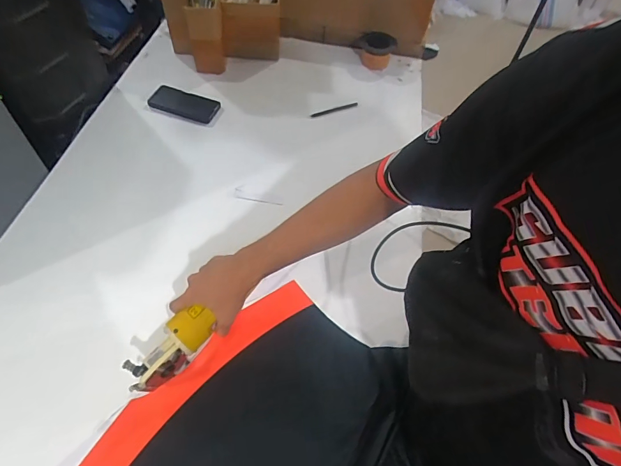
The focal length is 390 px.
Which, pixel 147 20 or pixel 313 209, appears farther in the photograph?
pixel 147 20

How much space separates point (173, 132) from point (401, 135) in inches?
22.84

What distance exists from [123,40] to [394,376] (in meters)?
1.26

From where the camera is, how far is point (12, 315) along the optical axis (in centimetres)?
63.8

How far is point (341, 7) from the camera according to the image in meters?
1.09

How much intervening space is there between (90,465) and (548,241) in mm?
625

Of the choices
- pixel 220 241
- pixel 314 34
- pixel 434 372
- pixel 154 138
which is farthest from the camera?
pixel 314 34

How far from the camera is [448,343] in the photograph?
1.125ft

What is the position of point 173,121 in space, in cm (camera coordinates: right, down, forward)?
(-33.5, -27.2, 94.8)

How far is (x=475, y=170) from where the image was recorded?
36.5 cm

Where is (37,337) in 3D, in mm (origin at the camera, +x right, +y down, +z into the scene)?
(-439, 168, 624)

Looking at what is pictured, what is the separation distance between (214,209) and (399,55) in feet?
2.36

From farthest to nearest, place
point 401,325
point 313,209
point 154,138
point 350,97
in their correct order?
point 350,97 → point 154,138 → point 401,325 → point 313,209

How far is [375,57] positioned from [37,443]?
44.28 inches

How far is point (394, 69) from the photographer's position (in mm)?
1113

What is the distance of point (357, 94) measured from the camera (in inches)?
41.20

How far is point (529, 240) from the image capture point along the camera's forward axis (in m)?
0.28

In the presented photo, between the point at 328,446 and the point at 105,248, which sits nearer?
the point at 328,446

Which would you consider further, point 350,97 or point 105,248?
point 350,97

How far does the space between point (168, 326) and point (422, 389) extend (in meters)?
0.37

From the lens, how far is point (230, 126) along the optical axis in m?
0.96

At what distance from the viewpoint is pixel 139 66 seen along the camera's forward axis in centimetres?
104.3

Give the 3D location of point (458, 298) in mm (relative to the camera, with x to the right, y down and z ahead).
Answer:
(131, 58, 344)
